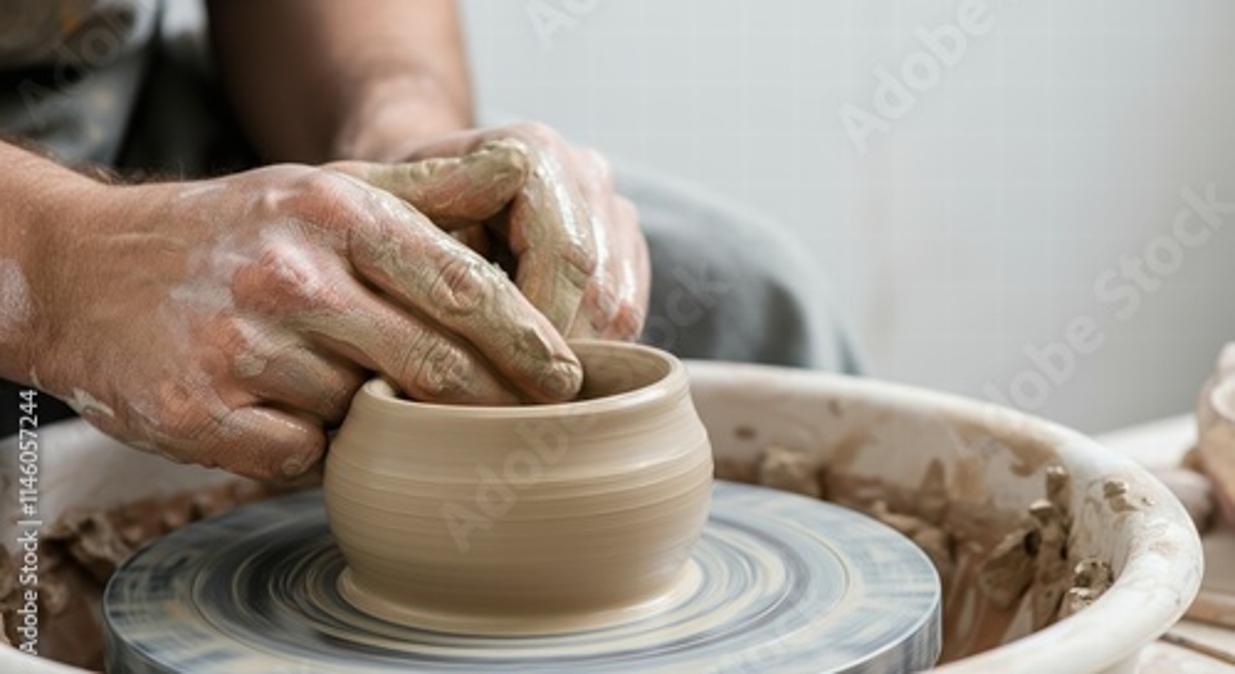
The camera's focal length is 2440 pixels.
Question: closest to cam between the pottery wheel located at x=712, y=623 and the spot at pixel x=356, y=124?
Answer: pottery wheel located at x=712, y=623

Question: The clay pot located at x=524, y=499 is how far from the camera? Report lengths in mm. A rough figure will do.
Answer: 759

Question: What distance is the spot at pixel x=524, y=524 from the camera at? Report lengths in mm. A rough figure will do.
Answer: 762

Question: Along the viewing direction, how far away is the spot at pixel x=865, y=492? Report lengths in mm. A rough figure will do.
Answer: 968

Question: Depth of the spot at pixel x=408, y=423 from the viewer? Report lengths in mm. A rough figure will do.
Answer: 768

